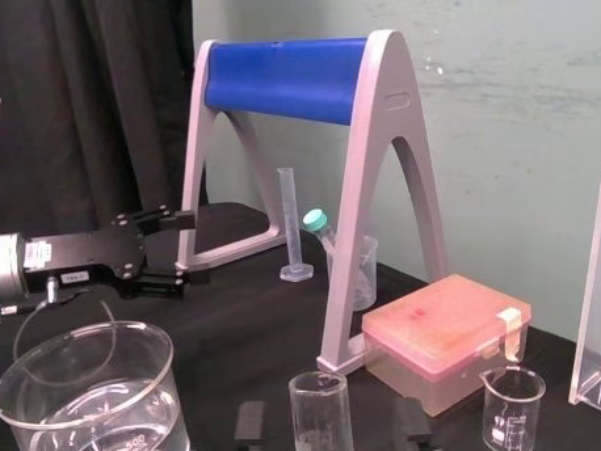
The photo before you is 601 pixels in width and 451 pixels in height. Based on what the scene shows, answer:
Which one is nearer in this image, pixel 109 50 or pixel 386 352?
pixel 386 352

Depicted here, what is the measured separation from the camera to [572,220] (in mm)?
705

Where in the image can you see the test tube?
(322, 442)

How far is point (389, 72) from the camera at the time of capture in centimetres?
39.1

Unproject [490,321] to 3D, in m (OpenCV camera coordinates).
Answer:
(0.150, 0.077, 0.406)

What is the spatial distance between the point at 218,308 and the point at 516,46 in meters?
0.526

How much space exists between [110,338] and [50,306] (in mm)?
132

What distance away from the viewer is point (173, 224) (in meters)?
0.496

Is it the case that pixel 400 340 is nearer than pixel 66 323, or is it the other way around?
pixel 400 340

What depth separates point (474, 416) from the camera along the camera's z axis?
0.385m

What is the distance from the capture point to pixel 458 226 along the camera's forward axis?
87.4 centimetres

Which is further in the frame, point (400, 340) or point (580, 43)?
point (580, 43)

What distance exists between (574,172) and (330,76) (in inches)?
16.73

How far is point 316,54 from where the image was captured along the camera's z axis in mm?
447

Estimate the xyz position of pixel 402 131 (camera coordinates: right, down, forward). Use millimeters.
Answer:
(82, -75, 417)

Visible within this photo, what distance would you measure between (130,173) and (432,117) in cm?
63.0

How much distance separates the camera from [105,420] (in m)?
0.253

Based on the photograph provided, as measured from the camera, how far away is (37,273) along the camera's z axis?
41.3 cm
